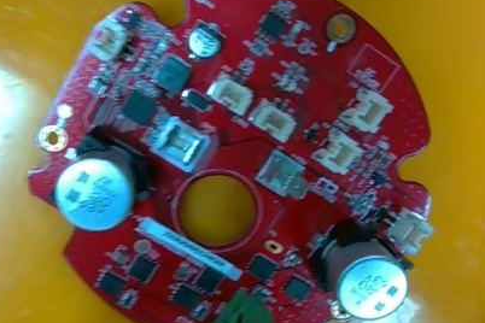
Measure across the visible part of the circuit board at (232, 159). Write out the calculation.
Physical size ≈ 9.0 cm
Edges: (92, 288), (375, 30)
Size in the image = √((375 - 92)² + (288 - 30)²) = 383 px
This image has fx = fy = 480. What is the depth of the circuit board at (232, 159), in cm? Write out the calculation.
Depth = focal length × physical size / size in the image = 480 × 9.0 / 383 = 11.3 cm
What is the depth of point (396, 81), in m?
0.105
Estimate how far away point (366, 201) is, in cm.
11.3
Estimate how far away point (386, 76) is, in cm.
10.4
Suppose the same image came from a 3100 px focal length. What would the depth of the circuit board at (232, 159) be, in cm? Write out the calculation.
Depth = focal length × physical size / size in the image = 3100 × 9.0 / 383 = 72.8 cm
